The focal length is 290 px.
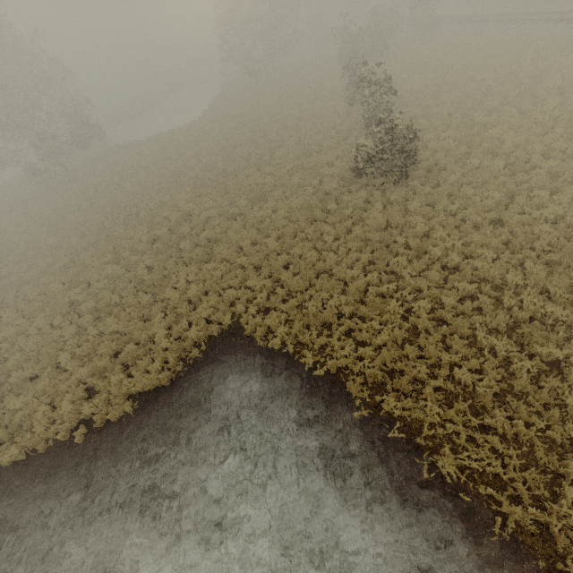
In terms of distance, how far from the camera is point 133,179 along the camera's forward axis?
26.7 m

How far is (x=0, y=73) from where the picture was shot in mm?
29797

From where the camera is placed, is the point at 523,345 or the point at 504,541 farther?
the point at 523,345

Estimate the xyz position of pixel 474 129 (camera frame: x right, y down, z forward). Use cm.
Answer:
(1033, -861, 1570)

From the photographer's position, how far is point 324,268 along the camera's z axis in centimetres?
1177

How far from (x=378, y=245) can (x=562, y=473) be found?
328 inches

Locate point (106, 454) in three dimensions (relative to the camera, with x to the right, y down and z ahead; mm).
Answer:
(-5820, 5415, 9242)

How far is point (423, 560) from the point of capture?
5793 mm

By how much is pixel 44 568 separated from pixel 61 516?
1107 mm

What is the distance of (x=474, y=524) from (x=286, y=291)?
8.32m

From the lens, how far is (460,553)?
5.68 m

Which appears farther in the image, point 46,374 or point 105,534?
point 46,374

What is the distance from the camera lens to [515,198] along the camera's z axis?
38.4ft

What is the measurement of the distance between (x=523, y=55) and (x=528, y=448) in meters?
27.3

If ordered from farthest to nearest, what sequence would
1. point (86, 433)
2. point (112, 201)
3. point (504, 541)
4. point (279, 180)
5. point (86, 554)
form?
1. point (112, 201)
2. point (279, 180)
3. point (86, 433)
4. point (86, 554)
5. point (504, 541)

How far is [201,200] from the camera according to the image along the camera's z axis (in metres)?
19.8

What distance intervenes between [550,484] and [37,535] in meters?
13.1

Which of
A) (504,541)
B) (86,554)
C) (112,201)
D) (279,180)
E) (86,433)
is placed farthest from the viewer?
(112,201)

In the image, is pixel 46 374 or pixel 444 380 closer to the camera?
pixel 444 380

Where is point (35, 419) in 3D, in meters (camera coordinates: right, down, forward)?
(-9.38, 4.96, 10.70)

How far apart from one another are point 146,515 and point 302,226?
11.9m

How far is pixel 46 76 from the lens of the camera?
1275 inches

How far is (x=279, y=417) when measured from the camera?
8531 millimetres
